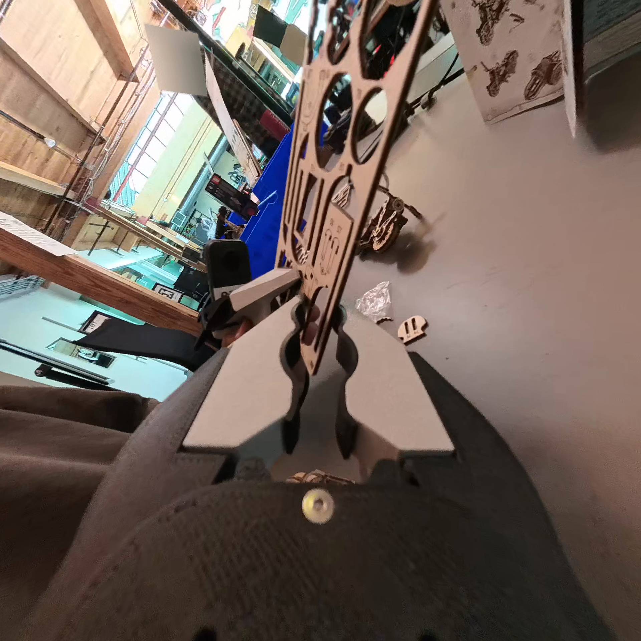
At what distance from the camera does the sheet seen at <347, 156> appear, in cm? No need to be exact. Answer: about 11 cm
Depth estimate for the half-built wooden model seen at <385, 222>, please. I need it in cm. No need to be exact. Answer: about 29 cm
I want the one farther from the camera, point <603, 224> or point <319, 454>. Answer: point <319, 454>
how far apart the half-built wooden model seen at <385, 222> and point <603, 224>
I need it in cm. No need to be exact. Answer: about 17 cm
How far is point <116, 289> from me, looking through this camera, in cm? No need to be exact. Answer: about 170 cm
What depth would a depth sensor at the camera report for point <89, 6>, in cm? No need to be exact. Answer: about 339 cm
